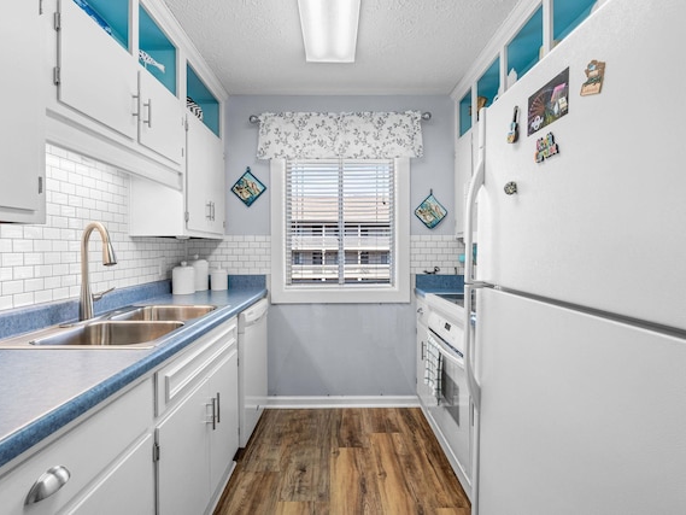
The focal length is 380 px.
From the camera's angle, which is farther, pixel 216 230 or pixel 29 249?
pixel 216 230

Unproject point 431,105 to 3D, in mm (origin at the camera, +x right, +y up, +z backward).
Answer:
(723, 1250, -3162)

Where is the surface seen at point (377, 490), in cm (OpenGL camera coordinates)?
(18, -122, -201)

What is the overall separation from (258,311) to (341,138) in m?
1.49

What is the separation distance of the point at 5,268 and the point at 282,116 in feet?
7.10

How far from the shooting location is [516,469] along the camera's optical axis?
1.02 meters

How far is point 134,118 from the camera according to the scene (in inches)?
65.1

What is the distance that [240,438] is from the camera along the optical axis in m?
2.31

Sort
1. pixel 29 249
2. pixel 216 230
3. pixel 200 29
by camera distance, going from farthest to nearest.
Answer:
1. pixel 216 230
2. pixel 200 29
3. pixel 29 249

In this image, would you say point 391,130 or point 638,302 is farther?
point 391,130

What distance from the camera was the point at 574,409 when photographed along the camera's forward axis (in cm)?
80

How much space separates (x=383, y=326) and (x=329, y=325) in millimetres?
445

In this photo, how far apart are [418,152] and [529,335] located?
2.34 meters

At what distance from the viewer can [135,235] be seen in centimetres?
229

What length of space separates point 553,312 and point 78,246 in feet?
6.43

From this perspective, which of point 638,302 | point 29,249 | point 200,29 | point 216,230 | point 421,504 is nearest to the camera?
point 638,302

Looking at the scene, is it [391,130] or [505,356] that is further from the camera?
[391,130]

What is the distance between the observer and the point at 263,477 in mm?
2115

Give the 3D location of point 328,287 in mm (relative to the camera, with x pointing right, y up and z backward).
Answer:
(-121, -250, -3182)

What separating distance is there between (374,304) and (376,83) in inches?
68.5

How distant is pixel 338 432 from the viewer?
264 cm

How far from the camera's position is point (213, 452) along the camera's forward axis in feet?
5.80

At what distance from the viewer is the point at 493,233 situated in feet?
3.84
